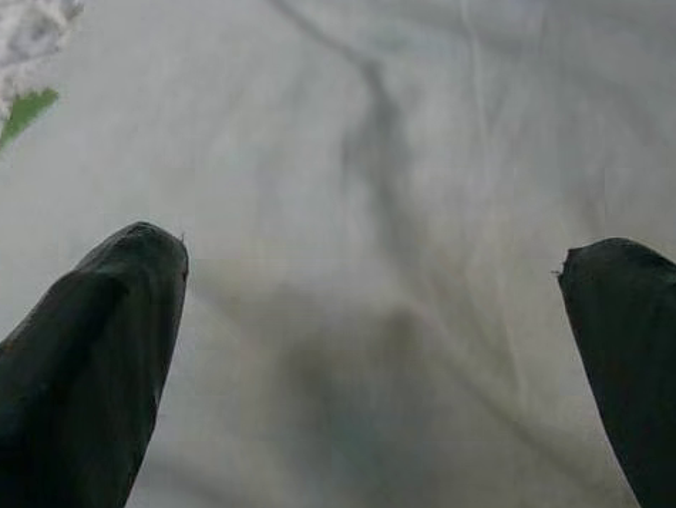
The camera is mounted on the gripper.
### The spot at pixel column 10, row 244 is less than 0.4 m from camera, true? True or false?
True

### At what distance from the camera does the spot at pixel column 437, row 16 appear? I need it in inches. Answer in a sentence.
The distance from the camera to the spot at pixel column 437, row 16 is 6.6 in.

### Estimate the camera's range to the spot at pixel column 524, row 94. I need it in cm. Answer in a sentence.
From where the picture was taken, the spot at pixel column 524, row 94 is about 14.7 cm away.

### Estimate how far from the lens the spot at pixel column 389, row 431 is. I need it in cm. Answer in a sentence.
The depth of the spot at pixel column 389, row 431 is 12.3 cm.

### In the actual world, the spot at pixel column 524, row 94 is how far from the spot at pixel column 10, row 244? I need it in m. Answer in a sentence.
The segment joining the spot at pixel column 524, row 94 and the spot at pixel column 10, row 244 has a length of 0.145 m.

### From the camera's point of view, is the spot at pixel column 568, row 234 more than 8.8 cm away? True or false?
True

